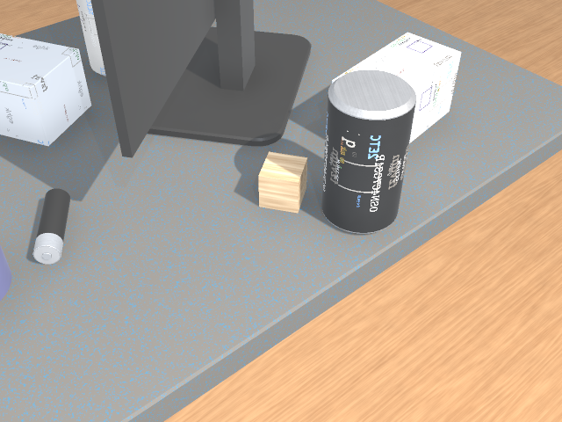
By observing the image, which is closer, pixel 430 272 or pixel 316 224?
pixel 316 224

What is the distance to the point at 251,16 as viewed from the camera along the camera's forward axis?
0.688m

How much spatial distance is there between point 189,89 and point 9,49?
18.1 cm

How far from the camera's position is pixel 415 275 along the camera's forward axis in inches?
63.36

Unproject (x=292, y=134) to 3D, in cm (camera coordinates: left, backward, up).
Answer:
(-1.2, -65.7, 7.7)

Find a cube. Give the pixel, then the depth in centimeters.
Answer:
(283, 182), 55.1 centimeters

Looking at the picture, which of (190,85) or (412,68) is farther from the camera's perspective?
(190,85)

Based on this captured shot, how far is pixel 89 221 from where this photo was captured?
1.842 ft

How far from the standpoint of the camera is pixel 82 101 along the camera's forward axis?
0.676m

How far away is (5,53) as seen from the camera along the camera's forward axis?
2.106 ft

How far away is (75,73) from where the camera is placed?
65.4 centimetres

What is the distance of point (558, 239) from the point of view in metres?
1.703

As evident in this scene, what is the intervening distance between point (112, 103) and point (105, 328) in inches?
6.38

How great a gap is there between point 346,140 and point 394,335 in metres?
1.061

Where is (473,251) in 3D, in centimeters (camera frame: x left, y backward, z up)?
(-49.1, -167.0, -10.4)

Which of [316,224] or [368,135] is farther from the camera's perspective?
[316,224]

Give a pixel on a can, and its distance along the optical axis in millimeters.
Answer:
[366,149], 488 millimeters

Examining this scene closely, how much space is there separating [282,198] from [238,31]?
0.195 m

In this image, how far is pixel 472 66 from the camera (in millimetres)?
757
